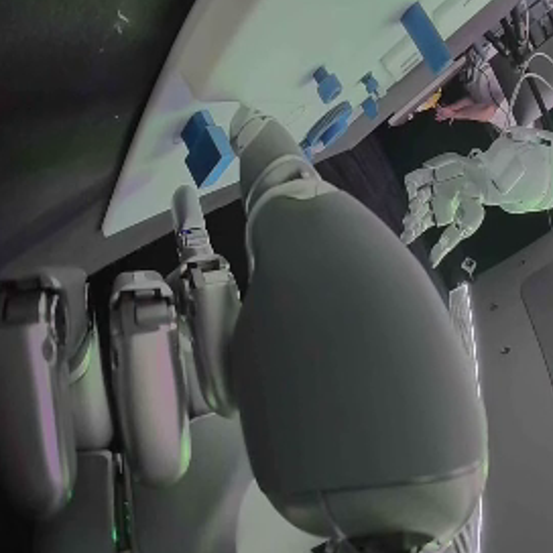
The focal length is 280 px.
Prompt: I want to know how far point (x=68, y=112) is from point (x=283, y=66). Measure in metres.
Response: 0.090 metres

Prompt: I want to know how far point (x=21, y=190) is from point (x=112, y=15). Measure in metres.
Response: 0.071 metres

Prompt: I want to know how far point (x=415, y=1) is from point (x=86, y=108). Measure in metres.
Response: 0.176 metres

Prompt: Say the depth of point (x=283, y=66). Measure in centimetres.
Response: 10.8 centimetres

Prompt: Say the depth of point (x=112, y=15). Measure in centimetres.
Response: 5.6 centimetres

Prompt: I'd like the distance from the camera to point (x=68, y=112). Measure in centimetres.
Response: 7.2 centimetres

